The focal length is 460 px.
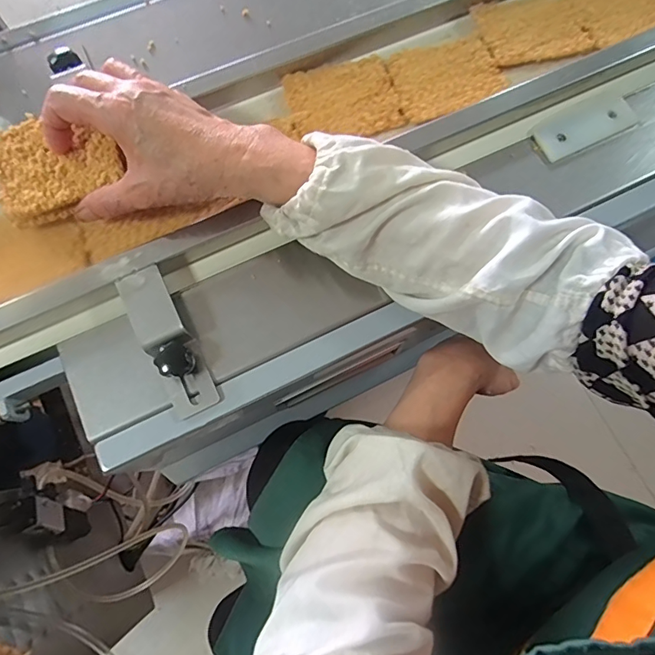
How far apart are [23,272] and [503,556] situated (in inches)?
16.50

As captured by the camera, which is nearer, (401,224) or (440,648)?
(401,224)

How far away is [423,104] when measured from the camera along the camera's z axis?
363mm

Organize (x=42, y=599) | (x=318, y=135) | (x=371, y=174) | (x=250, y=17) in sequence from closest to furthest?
(x=371, y=174), (x=318, y=135), (x=250, y=17), (x=42, y=599)

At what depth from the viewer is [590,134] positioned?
36.3 cm

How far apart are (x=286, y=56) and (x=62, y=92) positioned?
174 millimetres

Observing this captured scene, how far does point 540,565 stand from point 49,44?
593 millimetres

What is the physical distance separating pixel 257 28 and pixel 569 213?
1.025ft

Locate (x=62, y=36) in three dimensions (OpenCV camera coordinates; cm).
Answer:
(-23.1, -25.4, 40.0)

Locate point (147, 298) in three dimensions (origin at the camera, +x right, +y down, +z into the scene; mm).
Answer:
(-121, -20, 314)

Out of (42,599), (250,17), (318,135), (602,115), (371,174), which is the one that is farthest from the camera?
(42,599)

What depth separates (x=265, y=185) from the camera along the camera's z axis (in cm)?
28.9

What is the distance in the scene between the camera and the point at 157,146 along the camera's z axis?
285mm

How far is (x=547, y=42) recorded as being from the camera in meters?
0.379

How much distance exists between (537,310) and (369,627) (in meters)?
0.198

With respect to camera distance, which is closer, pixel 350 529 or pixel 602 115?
pixel 350 529

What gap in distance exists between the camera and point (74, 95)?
280 millimetres

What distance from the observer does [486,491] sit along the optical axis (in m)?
0.327

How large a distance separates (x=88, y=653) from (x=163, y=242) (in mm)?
462

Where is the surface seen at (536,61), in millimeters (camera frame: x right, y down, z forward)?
(177, -225, 379)

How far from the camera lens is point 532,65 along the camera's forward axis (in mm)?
380

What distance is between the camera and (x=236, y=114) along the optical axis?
37.3 centimetres

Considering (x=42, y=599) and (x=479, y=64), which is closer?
(x=479, y=64)
